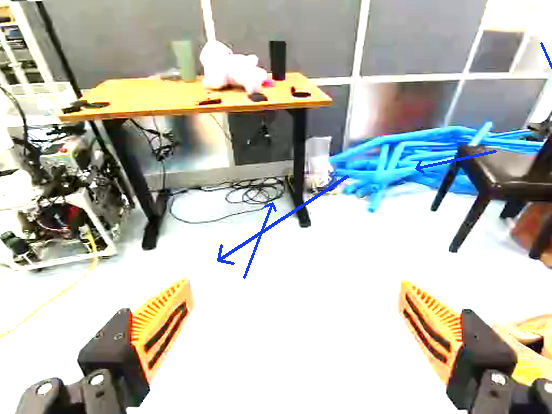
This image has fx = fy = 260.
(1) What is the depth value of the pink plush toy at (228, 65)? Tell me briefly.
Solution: About 1179 mm from the camera.
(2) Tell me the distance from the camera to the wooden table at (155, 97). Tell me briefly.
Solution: Estimated at 1136 mm.
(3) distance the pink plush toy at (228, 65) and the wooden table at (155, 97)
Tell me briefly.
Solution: It's about 334 mm.
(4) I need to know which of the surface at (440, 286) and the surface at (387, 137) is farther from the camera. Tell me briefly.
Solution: My answer is the surface at (387, 137).
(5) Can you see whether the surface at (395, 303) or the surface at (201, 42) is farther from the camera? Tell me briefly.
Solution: The surface at (201, 42), by depth.
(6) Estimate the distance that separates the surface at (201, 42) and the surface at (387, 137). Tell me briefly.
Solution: roughly 1321 mm
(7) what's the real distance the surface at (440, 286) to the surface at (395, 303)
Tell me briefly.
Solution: Around 266 mm, point to point.
